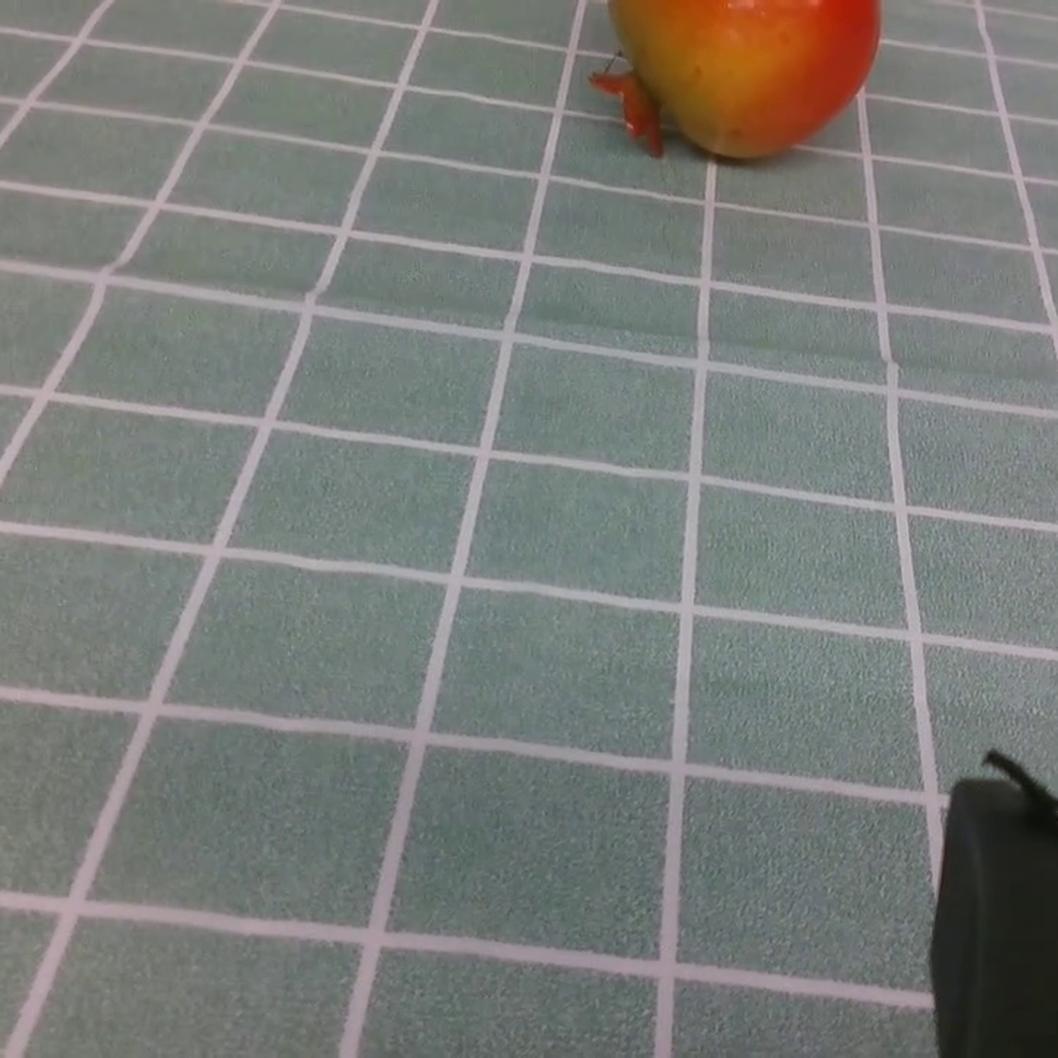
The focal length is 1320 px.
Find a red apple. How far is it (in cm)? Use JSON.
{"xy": [748, 66], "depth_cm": 36.2}
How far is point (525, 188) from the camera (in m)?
0.380
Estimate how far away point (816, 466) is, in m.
0.314
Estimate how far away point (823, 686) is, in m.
0.269
